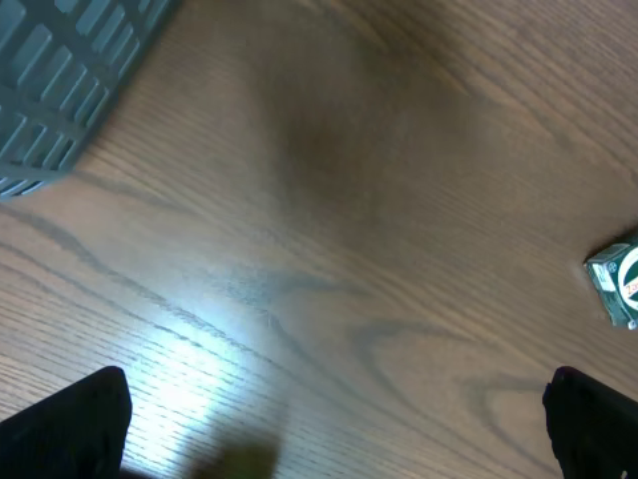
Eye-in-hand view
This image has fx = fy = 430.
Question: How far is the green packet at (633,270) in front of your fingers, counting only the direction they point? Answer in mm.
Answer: about 234mm

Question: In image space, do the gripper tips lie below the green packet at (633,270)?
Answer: yes

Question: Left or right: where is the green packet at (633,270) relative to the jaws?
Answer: right

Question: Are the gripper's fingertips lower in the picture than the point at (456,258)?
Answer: yes

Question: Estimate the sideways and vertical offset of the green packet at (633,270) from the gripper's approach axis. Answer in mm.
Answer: right 245mm, down 104mm

